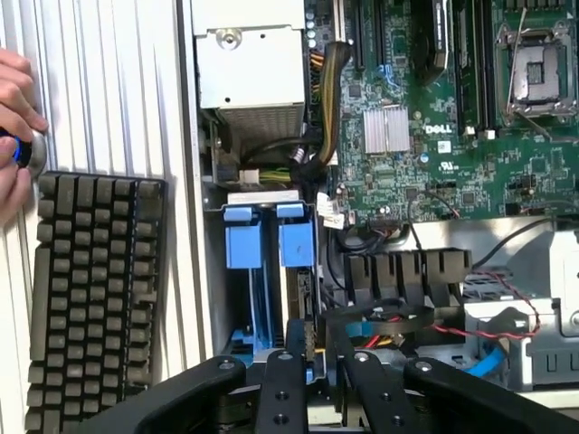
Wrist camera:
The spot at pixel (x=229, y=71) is seventeen centimetres above the table.
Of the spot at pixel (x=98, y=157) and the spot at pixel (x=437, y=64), the spot at pixel (x=437, y=64) is higher.
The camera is thirty-eight centimetres above the table.
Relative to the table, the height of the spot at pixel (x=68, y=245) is three centimetres.
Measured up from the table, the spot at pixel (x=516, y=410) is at thirty-one centimetres.
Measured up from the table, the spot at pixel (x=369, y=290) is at ten centimetres.
